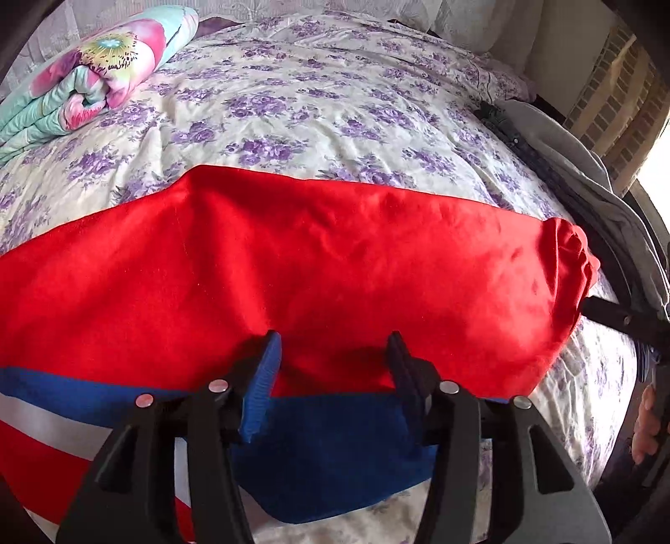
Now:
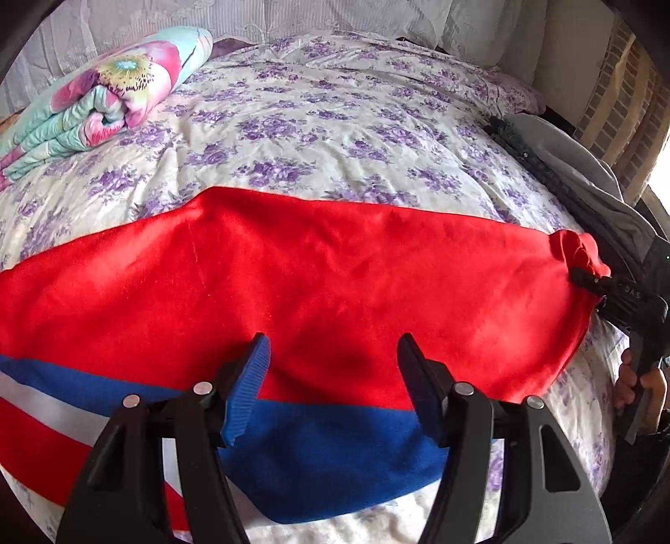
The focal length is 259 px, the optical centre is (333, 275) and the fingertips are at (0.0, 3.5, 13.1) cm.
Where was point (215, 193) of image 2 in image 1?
[202, 173]
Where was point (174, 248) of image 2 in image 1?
[160, 234]
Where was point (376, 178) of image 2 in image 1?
[371, 157]
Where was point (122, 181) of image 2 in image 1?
[103, 164]
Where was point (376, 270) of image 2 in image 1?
[373, 254]
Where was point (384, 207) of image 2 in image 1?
[380, 187]
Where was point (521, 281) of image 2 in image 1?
[516, 268]
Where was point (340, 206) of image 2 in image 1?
[335, 185]
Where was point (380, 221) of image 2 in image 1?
[376, 202]
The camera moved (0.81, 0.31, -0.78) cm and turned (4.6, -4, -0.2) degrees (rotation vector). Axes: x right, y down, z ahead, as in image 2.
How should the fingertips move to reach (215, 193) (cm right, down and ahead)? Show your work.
Match in image 1: (202, 173)
Lens distortion: too large to triangulate
Estimated depth ≈ 15.7 cm
Right of the camera ≈ -8.1 cm
Down from the camera ≈ -5.5 cm
Offset = (right, down, depth) − fingertips = (-8.1, -5.5, 15.7) − (0.0, 3.5, 13.1) = (-8.1, -9.0, 2.6) cm
Between the fingers? no
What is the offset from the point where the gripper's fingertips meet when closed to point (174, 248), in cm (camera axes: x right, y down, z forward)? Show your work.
Match in image 1: (160, 234)
Lens distortion: too large to triangulate
Estimated depth ≈ 13.7 cm
Right of the camera ≈ -9.7 cm
Down from the camera ≈ -1.6 cm
Offset = (right, down, depth) − fingertips = (-9.7, -1.6, 13.7) − (0.0, 3.5, 13.1) = (-9.7, -5.1, 0.6) cm
Between the fingers? no
